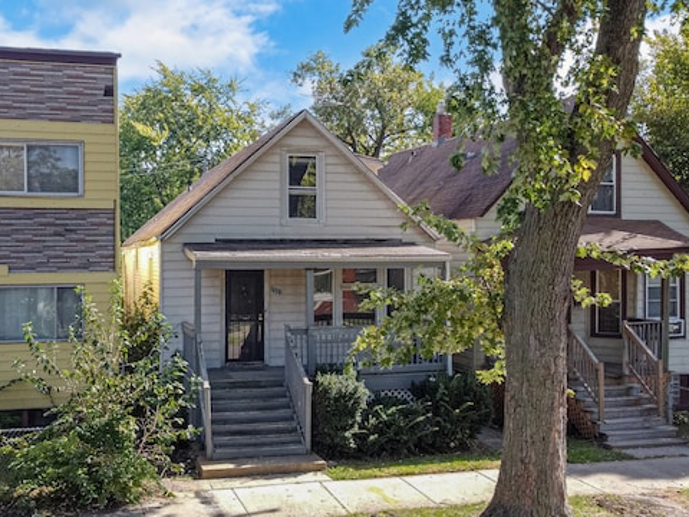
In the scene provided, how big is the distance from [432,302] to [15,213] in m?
8.86

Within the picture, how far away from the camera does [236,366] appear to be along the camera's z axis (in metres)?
15.4

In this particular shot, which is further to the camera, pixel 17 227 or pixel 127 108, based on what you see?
pixel 127 108

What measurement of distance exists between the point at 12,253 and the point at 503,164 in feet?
37.2

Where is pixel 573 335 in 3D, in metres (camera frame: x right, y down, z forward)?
(4.87, 1.64, 15.89)

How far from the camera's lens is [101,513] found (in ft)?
30.5

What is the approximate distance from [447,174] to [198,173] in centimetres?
1700

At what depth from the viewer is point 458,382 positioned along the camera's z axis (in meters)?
14.4

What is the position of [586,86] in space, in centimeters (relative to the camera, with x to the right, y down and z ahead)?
(253, -180, 782)

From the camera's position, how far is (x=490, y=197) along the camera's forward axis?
1705 cm

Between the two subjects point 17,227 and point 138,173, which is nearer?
point 17,227

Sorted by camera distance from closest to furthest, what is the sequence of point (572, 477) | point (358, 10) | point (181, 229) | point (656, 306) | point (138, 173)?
point (358, 10) < point (572, 477) < point (181, 229) < point (656, 306) < point (138, 173)

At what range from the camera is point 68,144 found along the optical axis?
14038 mm

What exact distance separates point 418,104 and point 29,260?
26888 mm

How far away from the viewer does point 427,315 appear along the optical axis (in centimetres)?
913

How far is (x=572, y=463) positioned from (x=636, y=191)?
27.4 ft

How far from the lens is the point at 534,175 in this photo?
7.42 m

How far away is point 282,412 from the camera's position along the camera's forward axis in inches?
540

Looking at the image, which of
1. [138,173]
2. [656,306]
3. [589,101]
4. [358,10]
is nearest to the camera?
[589,101]

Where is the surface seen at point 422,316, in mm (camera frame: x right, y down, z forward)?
(963, 719, 9111)

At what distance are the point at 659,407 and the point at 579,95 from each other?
9924mm

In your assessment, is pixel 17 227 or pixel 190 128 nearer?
pixel 17 227

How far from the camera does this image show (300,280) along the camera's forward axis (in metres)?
16.0
